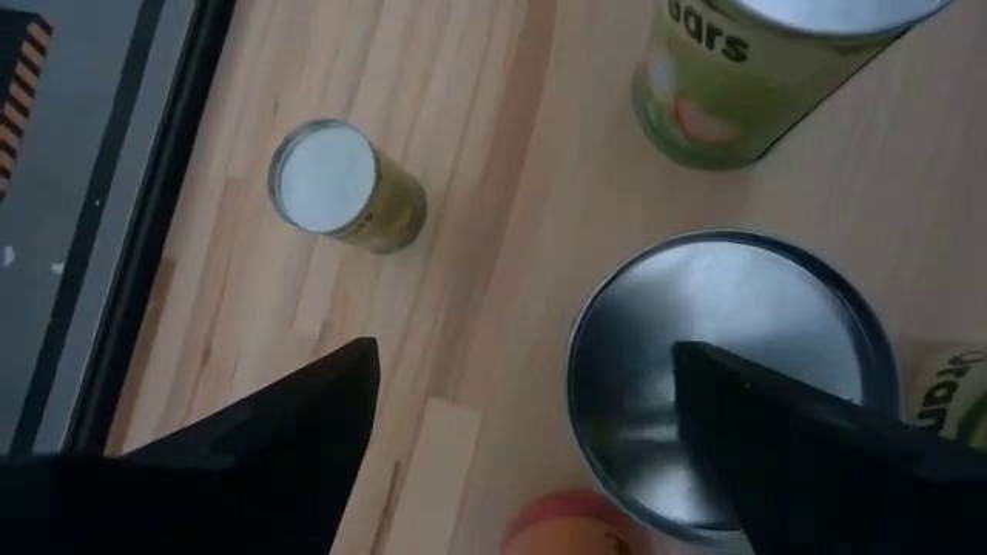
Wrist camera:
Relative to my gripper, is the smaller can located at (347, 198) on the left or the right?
Left.

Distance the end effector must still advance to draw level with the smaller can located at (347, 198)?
0.187 metres.

